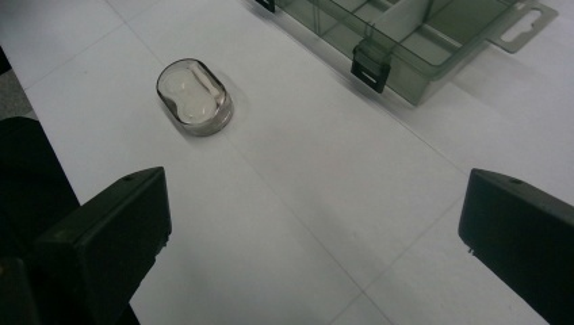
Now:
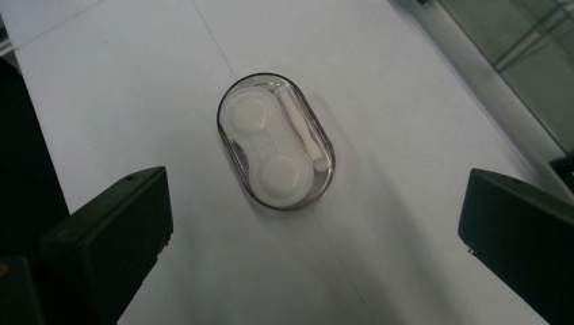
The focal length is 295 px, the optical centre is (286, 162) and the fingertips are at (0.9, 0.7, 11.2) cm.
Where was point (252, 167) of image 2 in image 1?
[179, 107]
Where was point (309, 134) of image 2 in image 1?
[211, 85]
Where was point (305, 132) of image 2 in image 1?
[209, 85]
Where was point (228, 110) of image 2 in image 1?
[163, 82]
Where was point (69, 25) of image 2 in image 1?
[61, 68]
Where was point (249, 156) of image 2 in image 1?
[177, 103]
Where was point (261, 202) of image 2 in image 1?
[186, 123]
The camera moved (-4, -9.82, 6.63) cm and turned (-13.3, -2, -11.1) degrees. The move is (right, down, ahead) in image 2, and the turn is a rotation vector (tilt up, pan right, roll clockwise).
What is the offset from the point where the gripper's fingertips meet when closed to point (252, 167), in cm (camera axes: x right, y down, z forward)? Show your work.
Match in image 1: (179, 107)
Lens distortion: small
Corrected for the turn = (179, 107) rotated by (13.3, 2, 11.1) degrees = (203, 12)
Shift in y = 12 - 167 = -155 px
Pixels from centre = 12 - 162 = -150 px
Depth = (focal length · move down - pixels from centre · move ahead) / shift = (295 · (-9.82) - (-150) · 6.63) / (-155) = (-2896.9 - (-994.5)) / (-155) = -1902.4 / (-155) = 12.3 cm
Right of the camera = (x - centre x) · depth / focal length = (252 - 286) · 12.3 / 295 = -1.4 cm
Down from the camera = (y - centre y) · depth / focal length = (167 - 162) · 12.3 / 295 = 0.2 cm
From the fingertips = (right, down, depth) - fingertips = (-1.4, 0.2, 12.3) - (0.9, 0.7, 11.2) = (-2.3, -0.5, 1.1) cm
Is that point where the fingertips would close? maybe
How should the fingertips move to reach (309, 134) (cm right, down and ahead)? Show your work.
Match in image 1: (211, 85)
Lens distortion: small
Corrected for the turn = (211, 85) rotated by (13.3, 2, 11.1) degrees = (240, -7)
Shift in y = -7 - 134 = -141 px
Pixels from centre = -7 - 162 = -169 px
Depth = (focal length · move down - pixels from centre · move ahead) / shift = (295 · (-9.82) - (-169) · 6.63) / (-141) = (-2896.9 - (-1120.47)) / (-141) = -1776.43 / (-141) = 12.6 cm
Right of the camera = (x - centre x) · depth / focal length = (309 - 286) · 12.6 / 295 = 1.0 cm
Down from the camera = (y - centre y) · depth / focal length = (134 - 162) · 12.6 / 295 = -1.2 cm
From the fingertips = (right, down, depth) - fingertips = (1.0, -1.2, 12.6) - (0.9, 0.7, 11.2) = (0.1, -1.9, 1.4) cm
Is that point where the fingertips would close? no
